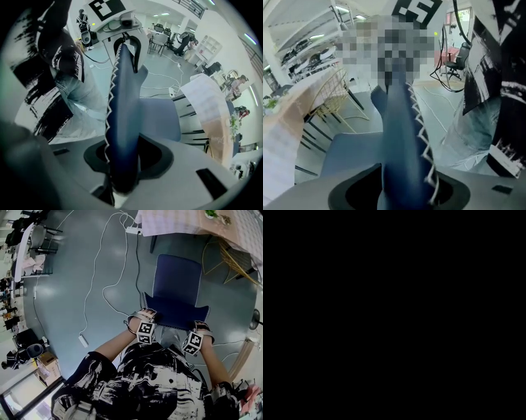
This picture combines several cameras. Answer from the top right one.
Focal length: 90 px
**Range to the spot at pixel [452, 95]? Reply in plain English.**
From the lens, the spot at pixel [452, 95] is about 56.8 in away.

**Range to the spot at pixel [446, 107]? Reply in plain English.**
From the lens, the spot at pixel [446, 107] is about 48.2 in away.

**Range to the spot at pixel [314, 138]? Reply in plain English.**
From the lens, the spot at pixel [314, 138] is about 41.3 in away.

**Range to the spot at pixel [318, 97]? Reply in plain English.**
From the lens, the spot at pixel [318, 97] is about 25.0 in away.

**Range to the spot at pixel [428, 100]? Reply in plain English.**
From the lens, the spot at pixel [428, 100] is about 54.7 in away.

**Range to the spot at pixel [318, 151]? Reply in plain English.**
From the lens, the spot at pixel [318, 151] is about 36.9 in away.

